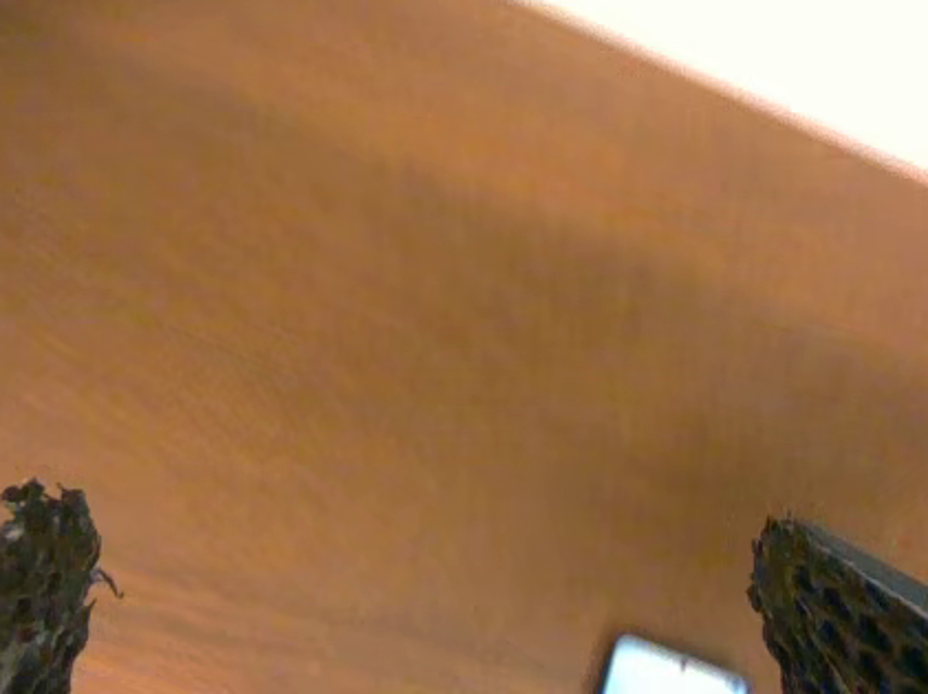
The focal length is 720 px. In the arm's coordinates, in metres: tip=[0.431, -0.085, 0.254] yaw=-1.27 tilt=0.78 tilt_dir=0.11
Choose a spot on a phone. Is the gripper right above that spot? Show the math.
Phone: pixel (646, 657)
Going straight down, the gripper lands at: (329, 527)
Offset right in the picture: about 0.164 m
Offset up in the picture: about -0.061 m
Picture right, in the arm's axes = (cos(yaw), sin(yaw)) = (cos(-1.27), sin(-1.27)) = (0.296, -0.955)
Picture up, in the arm's axes = (-sin(yaw), cos(yaw)) = (0.955, 0.296)
Move = offset right * picture right + offset up * picture up = 0.164 * (0.296, -0.955) + (-0.061) * (0.955, 0.296) = (-0.010, -0.175) m
Target = tip + move = (0.431, -0.085) + (-0.010, -0.175) = (0.421, -0.260) m
Distance to move = sqrt((-0.010)^2 + (-0.175)^2) = 0.175 m
Lined up (within 0.02 m)? 0.175 >= 0.02, so no
